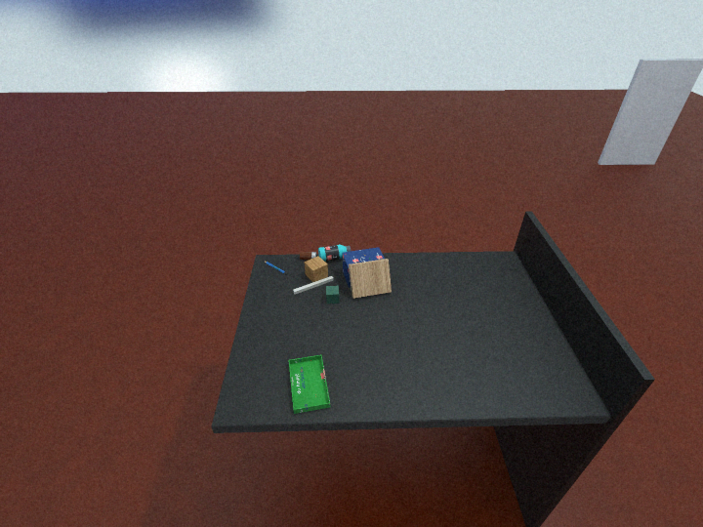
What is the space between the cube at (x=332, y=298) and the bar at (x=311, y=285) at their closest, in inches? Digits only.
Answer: 1.9
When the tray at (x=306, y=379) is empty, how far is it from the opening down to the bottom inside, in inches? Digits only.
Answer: 0.5
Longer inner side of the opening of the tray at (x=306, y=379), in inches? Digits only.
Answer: 5.1
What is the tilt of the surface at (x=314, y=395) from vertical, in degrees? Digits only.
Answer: 90
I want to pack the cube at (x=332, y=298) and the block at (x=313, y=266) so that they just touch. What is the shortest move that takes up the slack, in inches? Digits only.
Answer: 2.5
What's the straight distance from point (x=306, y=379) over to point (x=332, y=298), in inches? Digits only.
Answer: 10.1
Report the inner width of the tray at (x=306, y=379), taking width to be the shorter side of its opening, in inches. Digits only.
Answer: 2.9
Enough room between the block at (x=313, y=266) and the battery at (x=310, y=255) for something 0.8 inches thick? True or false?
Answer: true
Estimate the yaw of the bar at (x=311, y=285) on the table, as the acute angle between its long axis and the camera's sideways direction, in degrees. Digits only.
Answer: 29
